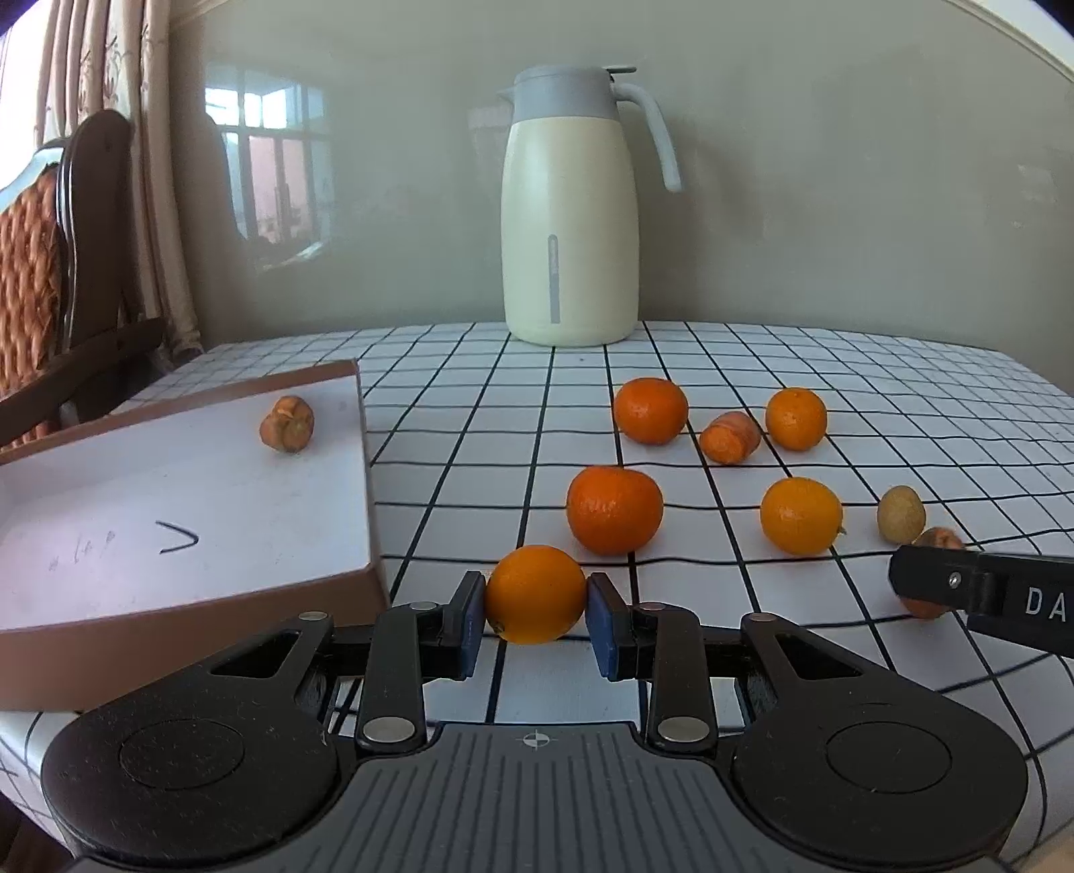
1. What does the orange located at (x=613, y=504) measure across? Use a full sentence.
A gripper closing on the orange located at (x=613, y=504) needs an opening of about 38 millimetres.
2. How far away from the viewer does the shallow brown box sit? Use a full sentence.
From where the picture was taken, the shallow brown box is about 212 millimetres away.
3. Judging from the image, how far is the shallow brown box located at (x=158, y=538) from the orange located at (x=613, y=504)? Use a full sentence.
A string stretched from the shallow brown box located at (x=158, y=538) to the orange located at (x=613, y=504) would measure 235 millimetres.
